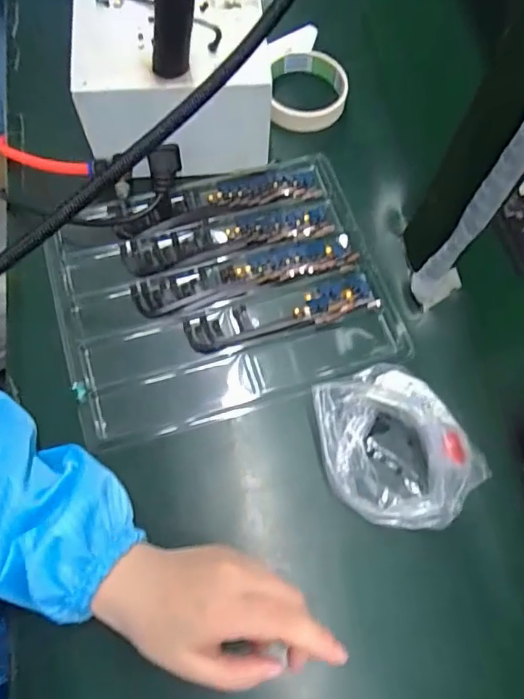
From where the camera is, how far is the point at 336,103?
20.57 inches

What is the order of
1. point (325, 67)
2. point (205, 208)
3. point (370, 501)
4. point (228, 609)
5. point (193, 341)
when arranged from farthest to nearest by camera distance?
point (325, 67) > point (205, 208) > point (193, 341) > point (370, 501) > point (228, 609)

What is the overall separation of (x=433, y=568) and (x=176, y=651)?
0.654 ft

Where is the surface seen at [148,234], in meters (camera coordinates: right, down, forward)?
(-0.102, -0.103, 0.481)

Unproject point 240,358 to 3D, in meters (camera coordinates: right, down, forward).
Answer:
(-0.017, 0.007, 0.440)

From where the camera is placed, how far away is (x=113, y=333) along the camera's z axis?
0.45m

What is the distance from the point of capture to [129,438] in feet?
1.37

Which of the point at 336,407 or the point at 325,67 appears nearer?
the point at 336,407

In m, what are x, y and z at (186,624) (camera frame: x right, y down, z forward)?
(-0.042, 0.152, 0.298)

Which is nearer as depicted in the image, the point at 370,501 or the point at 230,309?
the point at 370,501

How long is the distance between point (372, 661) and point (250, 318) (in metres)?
0.27

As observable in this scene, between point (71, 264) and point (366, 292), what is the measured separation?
0.26 meters

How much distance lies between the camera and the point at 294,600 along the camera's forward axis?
0.986 ft

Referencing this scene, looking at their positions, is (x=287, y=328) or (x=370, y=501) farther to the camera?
(x=287, y=328)

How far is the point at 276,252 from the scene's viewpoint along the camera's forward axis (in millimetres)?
482

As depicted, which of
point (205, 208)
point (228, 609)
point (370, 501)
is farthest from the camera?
point (205, 208)

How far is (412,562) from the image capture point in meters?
0.40

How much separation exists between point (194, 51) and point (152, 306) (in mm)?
205

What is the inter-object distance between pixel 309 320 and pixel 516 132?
20.4 cm

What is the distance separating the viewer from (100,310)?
457mm

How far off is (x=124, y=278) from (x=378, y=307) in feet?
0.73

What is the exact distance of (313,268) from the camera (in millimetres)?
477

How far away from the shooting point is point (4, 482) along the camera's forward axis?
325 millimetres
